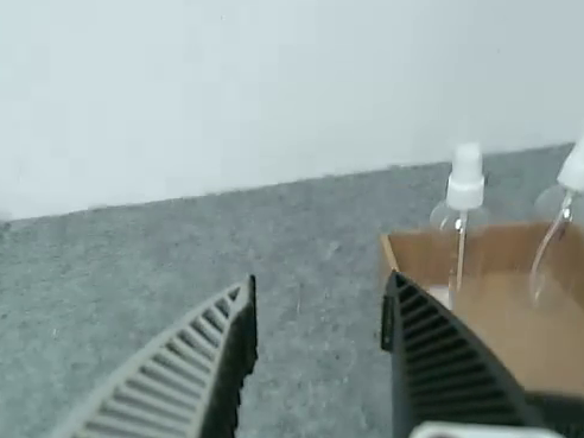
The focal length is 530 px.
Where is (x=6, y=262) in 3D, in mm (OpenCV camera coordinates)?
(-249, 38, 483)

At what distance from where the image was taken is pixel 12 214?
52.7cm

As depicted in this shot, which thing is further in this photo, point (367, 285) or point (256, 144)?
point (256, 144)

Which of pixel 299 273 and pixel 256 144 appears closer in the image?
pixel 299 273

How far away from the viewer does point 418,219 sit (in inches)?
19.81

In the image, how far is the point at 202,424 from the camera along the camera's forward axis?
0.276 feet

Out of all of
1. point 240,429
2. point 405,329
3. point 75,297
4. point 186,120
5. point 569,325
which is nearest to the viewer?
point 405,329

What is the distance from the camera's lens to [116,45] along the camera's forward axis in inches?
17.68

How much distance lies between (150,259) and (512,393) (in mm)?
422

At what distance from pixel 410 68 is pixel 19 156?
371 mm

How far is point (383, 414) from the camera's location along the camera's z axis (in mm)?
345

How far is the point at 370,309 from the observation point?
1.361 ft

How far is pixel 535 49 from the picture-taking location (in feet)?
1.71

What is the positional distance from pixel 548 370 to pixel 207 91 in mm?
356

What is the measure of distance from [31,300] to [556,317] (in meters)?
0.41

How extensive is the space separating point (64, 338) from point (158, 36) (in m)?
0.25

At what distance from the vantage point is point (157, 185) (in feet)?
1.76

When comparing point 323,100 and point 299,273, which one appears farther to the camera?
point 323,100

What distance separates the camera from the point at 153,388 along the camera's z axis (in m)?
0.09

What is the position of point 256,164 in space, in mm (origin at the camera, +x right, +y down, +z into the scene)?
(-36, -56, 544)

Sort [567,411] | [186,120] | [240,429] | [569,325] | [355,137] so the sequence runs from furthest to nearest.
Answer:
[355,137]
[186,120]
[569,325]
[240,429]
[567,411]

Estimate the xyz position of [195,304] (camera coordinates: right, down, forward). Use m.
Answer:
(-0.076, 0.067, 0.430)

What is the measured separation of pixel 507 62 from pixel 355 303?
0.30 meters
